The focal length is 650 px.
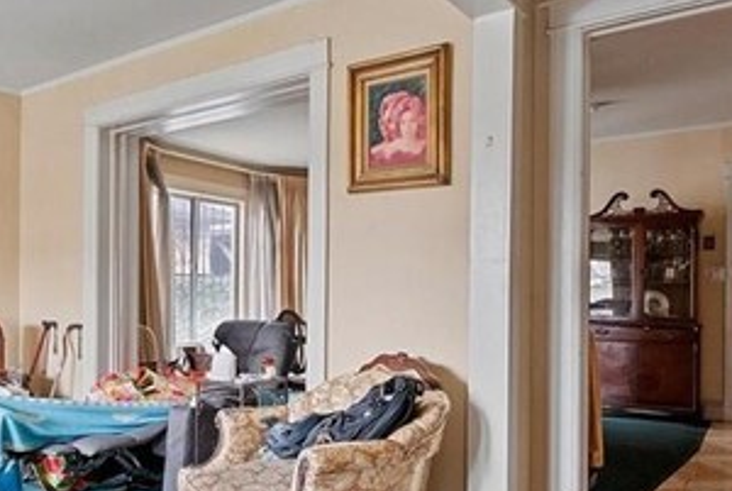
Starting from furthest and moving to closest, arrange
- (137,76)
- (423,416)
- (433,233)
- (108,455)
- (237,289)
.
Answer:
(237,289), (137,76), (108,455), (433,233), (423,416)

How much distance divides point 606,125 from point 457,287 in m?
3.84

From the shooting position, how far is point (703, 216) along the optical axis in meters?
5.92

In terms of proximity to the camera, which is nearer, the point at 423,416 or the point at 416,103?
the point at 423,416

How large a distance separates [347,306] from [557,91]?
49.8 inches

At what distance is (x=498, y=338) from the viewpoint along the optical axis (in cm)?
246

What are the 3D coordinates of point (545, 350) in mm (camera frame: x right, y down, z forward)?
(708, 428, 2644)

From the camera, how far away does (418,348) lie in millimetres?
2798

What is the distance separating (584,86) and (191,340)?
4898 mm

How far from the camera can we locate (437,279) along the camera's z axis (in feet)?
9.06

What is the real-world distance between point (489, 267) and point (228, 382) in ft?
5.41

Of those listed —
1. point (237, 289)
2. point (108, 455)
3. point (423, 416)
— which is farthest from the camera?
point (237, 289)

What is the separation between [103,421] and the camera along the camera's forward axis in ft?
9.57

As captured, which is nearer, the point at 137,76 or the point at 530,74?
the point at 530,74

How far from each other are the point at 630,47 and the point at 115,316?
3.61 m

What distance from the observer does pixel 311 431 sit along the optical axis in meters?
2.52

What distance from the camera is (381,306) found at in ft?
9.52

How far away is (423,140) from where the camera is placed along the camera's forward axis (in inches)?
111

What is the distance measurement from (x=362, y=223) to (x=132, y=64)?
2.04 m

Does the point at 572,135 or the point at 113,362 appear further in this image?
the point at 113,362

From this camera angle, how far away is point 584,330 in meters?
2.63

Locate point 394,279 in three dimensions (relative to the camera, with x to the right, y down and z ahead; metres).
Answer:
(0.11, 0.16, 2.87)

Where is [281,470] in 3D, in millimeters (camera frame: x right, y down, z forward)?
(-323, 847, 2389)
